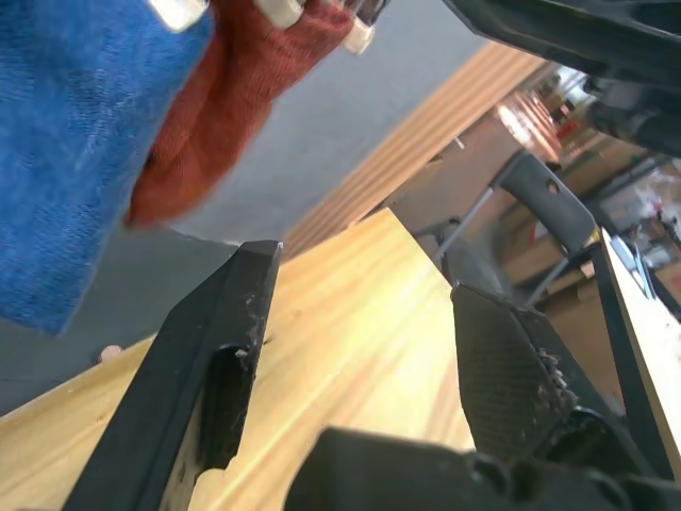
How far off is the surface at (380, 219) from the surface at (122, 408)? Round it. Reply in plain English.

The surface at (122, 408) and the surface at (380, 219) sit about 51cm from each other.

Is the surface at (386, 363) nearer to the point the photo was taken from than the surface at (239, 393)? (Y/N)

N.

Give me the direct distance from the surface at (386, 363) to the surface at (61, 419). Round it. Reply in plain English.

The surface at (386, 363) and the surface at (61, 419) sit about 26cm from each other.

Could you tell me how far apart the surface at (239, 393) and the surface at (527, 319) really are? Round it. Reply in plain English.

The surface at (527, 319) lies at a distance from the surface at (239, 393) of about 5cm.

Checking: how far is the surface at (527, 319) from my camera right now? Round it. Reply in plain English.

The picture puts the surface at (527, 319) at a depth of 8cm.

